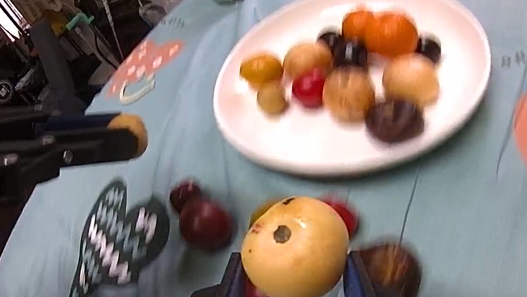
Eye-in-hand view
- Which direction on screen, down or up, brings the red tomato located at 308,86 to the pale spotted fruit located at 296,245?
(a) down
(b) up
- (a) down
- In this gripper camera view, is the pale spotted fruit located at 296,245 too wide to fit between fingers that open to 0.09 m?
(a) Yes
(b) No
- (b) No
- In camera depth, does carrying the pale spotted fruit located at 296,245 to the red tomato located at 308,86 take it farther from the lens or closer to the lens?
(a) closer
(b) farther
- (b) farther
